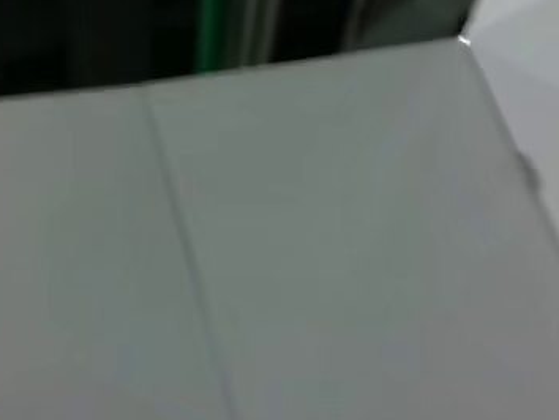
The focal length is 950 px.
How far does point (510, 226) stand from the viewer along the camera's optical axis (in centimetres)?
106.7

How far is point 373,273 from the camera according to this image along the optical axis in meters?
1.010

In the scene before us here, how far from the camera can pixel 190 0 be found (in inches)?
121.43

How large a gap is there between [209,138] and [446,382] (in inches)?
14.22

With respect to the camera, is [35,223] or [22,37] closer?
[35,223]

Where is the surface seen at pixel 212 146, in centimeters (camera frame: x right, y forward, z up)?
(-7.3, 104.7, 7.0)

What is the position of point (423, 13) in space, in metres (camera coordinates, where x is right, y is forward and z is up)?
(0.507, 3.470, 0.694)

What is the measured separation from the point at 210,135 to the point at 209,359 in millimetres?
260

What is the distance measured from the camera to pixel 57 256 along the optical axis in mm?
952

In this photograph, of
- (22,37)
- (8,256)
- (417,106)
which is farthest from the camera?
(22,37)

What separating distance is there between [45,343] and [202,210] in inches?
8.59

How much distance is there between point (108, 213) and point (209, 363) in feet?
0.629

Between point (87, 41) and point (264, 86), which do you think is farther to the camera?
point (87, 41)

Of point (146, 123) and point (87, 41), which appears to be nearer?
point (146, 123)

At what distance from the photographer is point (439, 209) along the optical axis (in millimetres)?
1063

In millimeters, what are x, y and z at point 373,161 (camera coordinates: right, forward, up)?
(104, 1077, 53)

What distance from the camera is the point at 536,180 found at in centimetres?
110.1

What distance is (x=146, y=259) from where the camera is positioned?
0.969m

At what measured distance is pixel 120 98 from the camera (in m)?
1.053

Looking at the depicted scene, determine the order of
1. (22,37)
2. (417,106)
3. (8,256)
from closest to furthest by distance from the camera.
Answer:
(8,256) → (417,106) → (22,37)

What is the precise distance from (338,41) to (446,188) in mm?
2486

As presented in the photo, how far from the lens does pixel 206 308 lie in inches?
37.65

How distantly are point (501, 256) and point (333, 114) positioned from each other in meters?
0.242
